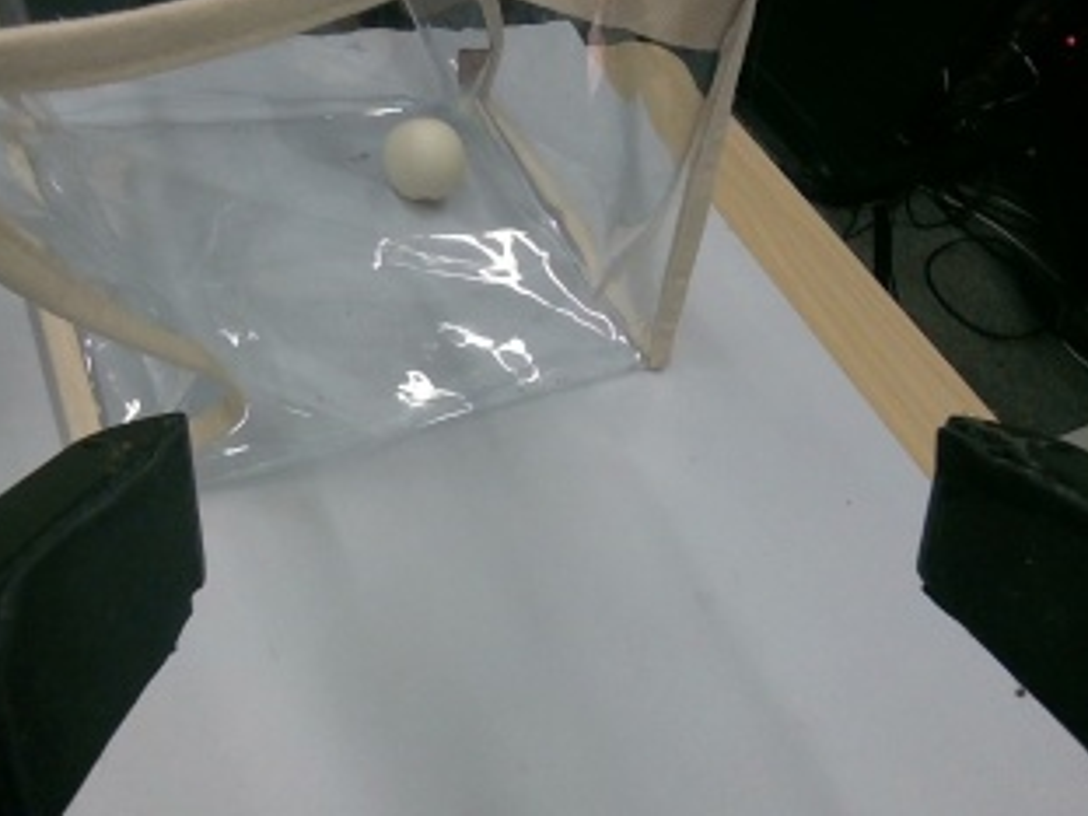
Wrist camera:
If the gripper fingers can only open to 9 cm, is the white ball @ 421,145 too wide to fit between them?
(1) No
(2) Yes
1
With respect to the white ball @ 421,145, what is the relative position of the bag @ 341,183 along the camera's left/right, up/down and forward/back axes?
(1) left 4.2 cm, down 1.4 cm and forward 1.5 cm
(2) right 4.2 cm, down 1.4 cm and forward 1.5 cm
1
